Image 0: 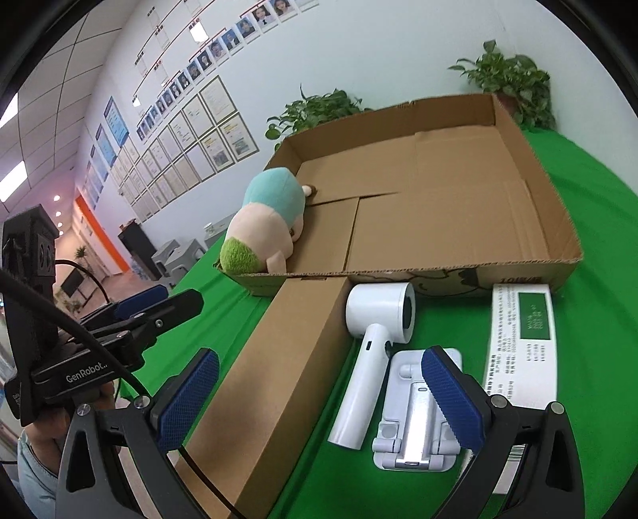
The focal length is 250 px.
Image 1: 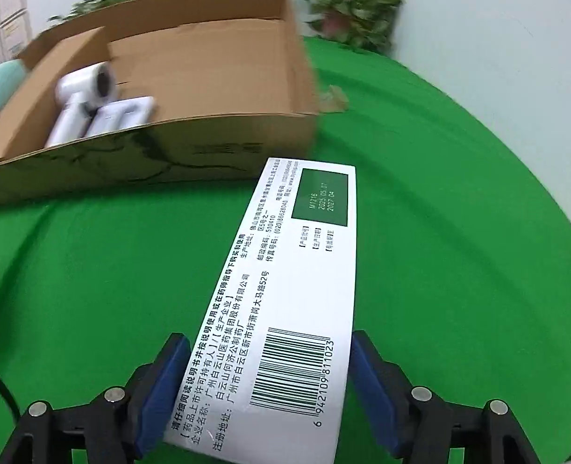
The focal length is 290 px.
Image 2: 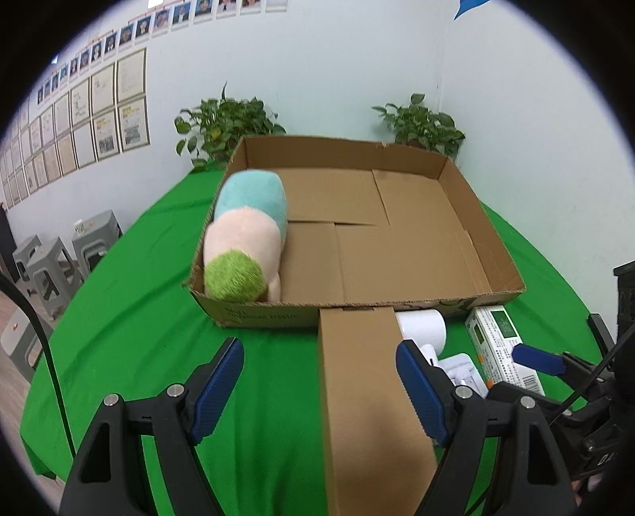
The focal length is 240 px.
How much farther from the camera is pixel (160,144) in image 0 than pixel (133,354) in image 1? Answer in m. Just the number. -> 1.74
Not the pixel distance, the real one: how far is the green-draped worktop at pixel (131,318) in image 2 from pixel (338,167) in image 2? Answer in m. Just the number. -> 0.49
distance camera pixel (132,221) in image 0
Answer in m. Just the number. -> 3.15
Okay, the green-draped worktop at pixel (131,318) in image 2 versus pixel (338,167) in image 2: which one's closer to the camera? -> green-draped worktop at pixel (131,318) in image 2
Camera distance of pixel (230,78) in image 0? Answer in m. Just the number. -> 1.21
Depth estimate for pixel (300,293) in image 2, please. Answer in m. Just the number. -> 0.31
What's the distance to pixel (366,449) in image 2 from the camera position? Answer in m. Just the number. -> 0.14
